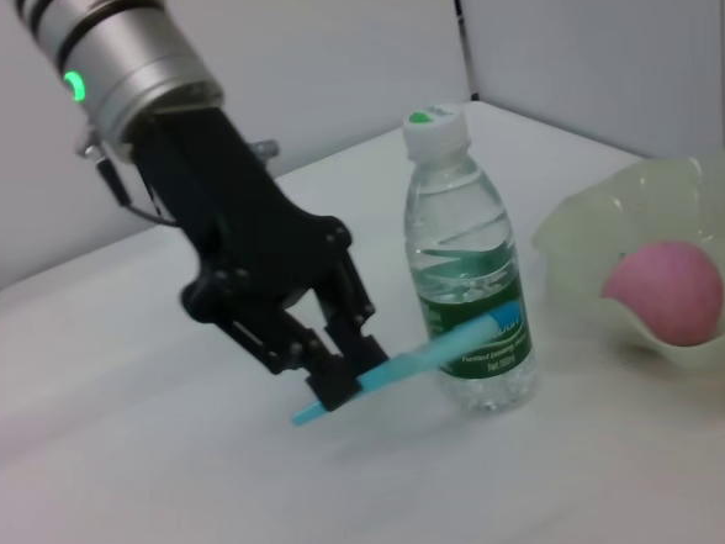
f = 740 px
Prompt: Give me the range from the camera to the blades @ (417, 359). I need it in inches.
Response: 14.5

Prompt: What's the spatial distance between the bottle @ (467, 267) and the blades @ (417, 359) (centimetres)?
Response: 5.8

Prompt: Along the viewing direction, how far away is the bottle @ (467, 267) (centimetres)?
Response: 39.0

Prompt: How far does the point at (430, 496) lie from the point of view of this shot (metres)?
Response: 0.398

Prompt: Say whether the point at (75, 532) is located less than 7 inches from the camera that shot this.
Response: Nope

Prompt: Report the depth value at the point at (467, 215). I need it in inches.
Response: 15.1

